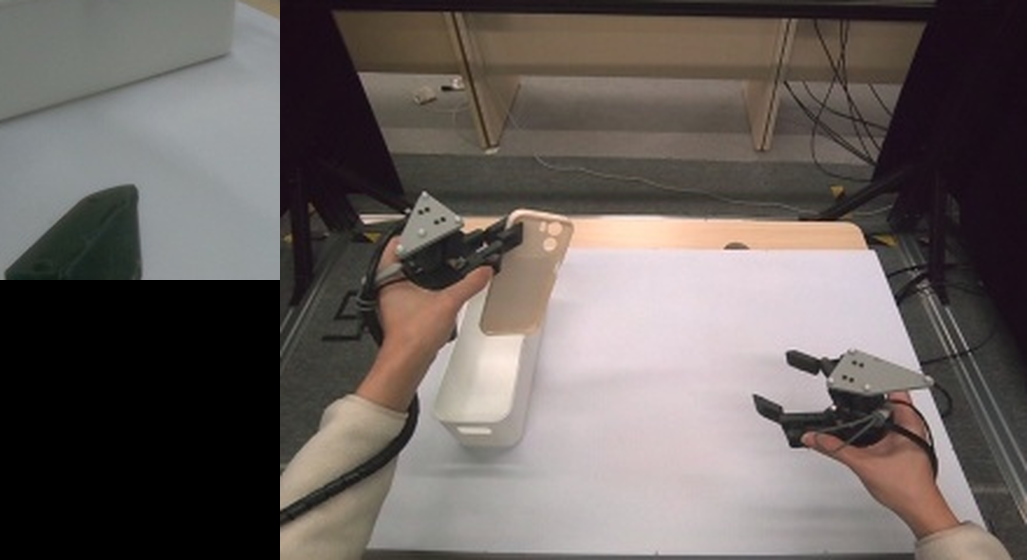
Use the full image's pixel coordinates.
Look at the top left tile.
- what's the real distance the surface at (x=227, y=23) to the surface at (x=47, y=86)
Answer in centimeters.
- 18.0 centimeters
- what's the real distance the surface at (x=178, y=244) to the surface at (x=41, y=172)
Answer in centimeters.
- 12.2 centimeters
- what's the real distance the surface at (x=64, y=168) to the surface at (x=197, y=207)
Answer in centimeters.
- 10.5 centimeters
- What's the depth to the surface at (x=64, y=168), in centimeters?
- 34.1 centimeters
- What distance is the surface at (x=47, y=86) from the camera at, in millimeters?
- 397 millimeters
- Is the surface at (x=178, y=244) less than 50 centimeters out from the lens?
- yes
